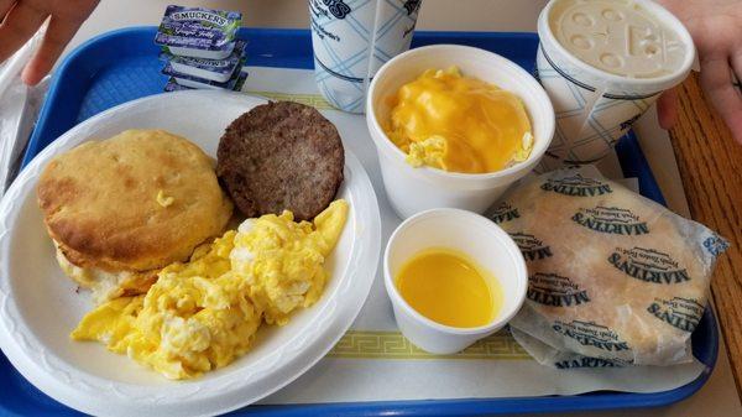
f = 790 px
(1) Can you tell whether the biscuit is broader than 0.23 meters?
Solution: No
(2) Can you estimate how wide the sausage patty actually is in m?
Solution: About 0.074 meters
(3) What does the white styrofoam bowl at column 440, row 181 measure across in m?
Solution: About 0.103 meters
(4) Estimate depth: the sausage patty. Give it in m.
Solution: About 0.463 meters
